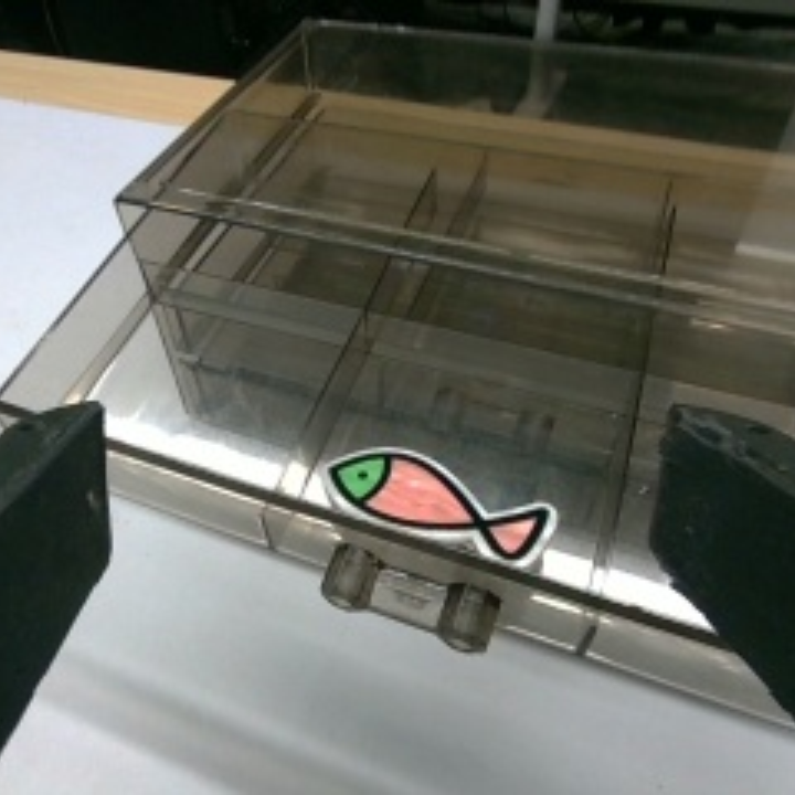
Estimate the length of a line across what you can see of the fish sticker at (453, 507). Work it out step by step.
Actual size ≈ 5.3 cm
Endpoints: (330, 466), (547, 538)
Apparent size = √((547 - 330)² + (538 - 466)²) = 229 px
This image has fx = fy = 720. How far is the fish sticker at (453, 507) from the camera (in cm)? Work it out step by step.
Distance = focal length × actual size / apparent size = 720 × 5.3 / 229 = 16.7 cm
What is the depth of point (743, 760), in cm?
19.4
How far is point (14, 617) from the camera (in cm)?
7.2
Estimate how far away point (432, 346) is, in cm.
19.6
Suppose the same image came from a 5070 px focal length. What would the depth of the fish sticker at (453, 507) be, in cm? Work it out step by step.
Distance = focal length × actual size / apparent size = 5070 × 5.3 / 229 = 117.3 cm
